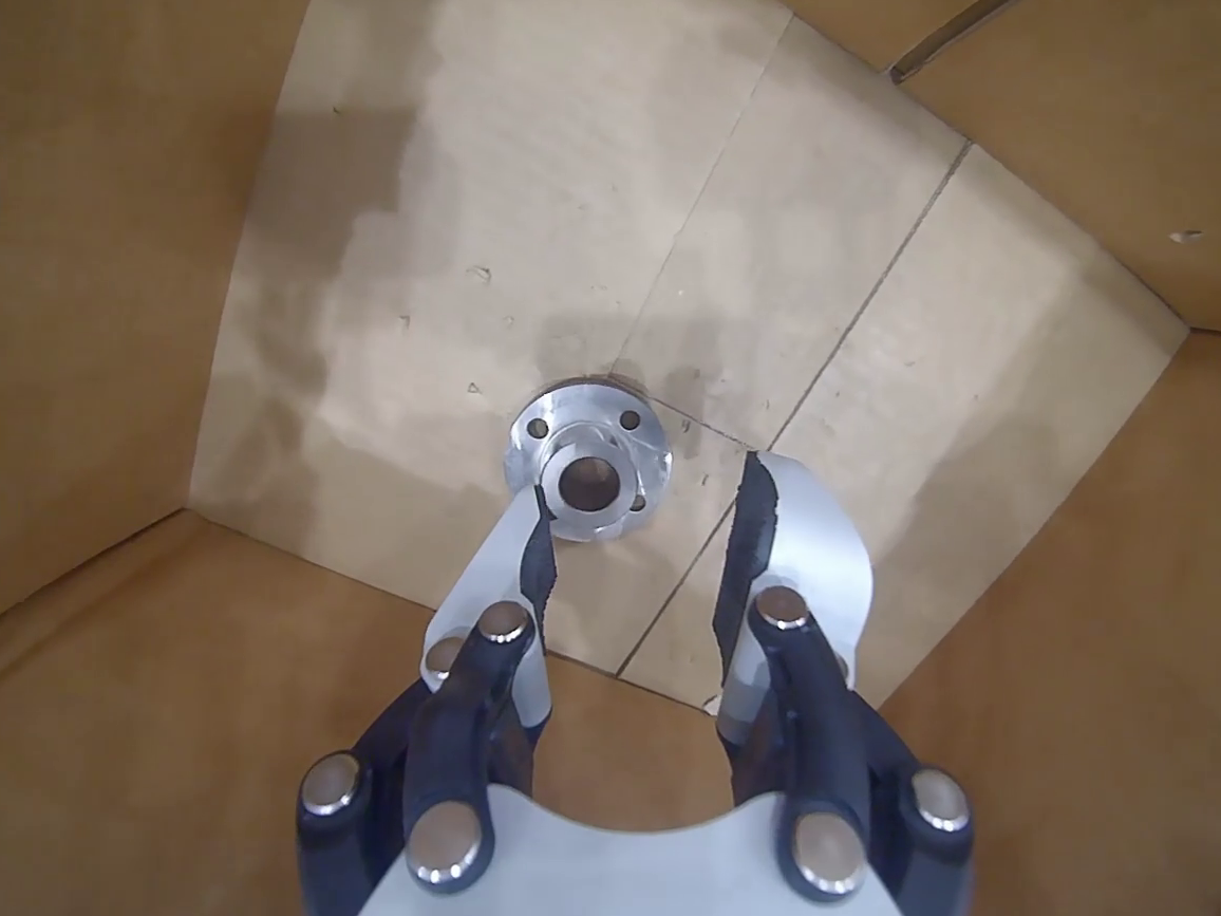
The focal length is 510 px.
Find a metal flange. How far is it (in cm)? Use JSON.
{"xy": [590, 474], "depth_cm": 16.6}
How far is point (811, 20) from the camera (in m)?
0.12
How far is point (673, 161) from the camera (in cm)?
14.2
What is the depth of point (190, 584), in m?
0.15
